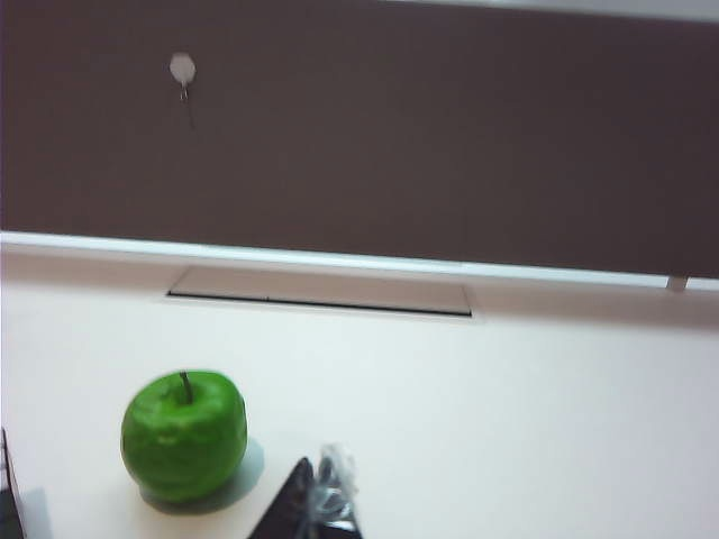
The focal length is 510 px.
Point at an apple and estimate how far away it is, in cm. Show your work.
Position in the image: (185, 436)
Edge pixels: (177, 372), (190, 500)
Apparent size = sqrt((190 - 177)^2 + (500 - 372)^2) = 129 px
Real size ≈ 8.2 cm
Distance = focal length * real size / apparent size = 510 * 8.2 / 129 = 32.4 cm
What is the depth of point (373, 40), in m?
0.60
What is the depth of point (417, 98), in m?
0.63
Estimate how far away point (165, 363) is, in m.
0.48
